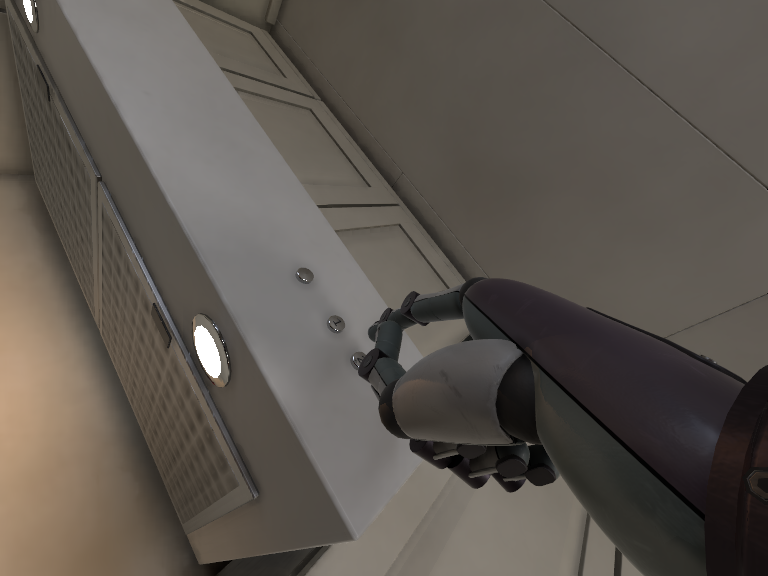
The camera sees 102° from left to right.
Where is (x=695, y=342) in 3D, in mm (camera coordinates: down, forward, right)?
(92, 526, 528)

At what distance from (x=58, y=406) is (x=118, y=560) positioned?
0.234m

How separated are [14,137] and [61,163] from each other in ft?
1.073

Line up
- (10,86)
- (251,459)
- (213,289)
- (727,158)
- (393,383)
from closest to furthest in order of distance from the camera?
(393,383)
(213,289)
(251,459)
(727,158)
(10,86)

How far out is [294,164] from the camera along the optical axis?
0.616 meters

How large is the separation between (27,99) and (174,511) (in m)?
0.650

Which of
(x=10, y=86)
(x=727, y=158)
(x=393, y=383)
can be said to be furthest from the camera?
(x=10, y=86)

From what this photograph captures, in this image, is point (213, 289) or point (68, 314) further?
point (68, 314)

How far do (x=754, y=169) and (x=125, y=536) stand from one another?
102.8cm

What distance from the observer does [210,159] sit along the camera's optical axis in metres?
0.282

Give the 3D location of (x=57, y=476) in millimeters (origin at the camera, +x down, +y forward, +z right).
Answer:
(258, 424, -447)

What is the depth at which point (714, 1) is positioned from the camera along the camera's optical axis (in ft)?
1.432

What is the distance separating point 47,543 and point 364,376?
21.63 inches

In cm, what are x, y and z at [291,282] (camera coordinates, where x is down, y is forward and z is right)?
(-0.4, 25.1, -7.5)

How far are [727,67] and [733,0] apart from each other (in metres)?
0.083

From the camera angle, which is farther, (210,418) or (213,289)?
(210,418)

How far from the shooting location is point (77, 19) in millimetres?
291

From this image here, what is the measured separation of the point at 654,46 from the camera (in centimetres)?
48.1

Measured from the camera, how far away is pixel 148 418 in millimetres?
415

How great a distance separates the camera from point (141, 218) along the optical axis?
27.6cm

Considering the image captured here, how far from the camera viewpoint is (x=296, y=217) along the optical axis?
0.991 ft

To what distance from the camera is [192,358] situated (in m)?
0.271

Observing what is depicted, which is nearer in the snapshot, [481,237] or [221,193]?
[221,193]
